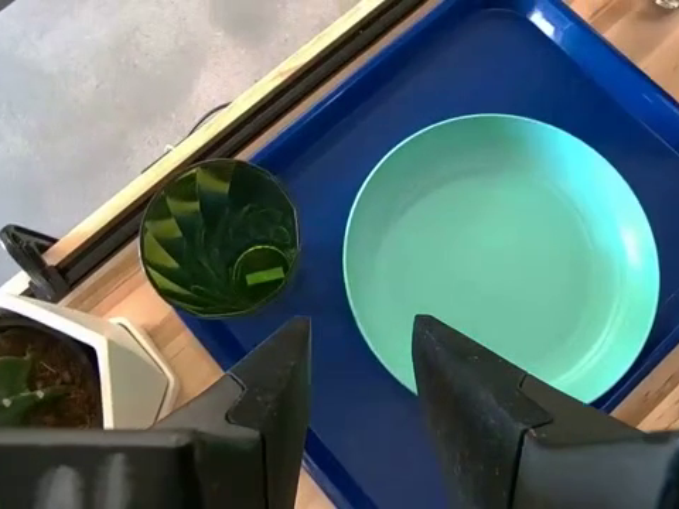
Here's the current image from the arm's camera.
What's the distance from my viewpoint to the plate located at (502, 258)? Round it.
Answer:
16 inches.
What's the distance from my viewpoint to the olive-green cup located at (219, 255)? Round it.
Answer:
14 inches.
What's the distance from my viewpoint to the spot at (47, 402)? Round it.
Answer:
10 inches.
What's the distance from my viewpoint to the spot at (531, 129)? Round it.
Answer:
16 inches.
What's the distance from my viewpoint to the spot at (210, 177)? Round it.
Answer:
10 inches.
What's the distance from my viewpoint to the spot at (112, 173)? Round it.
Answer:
52 inches.
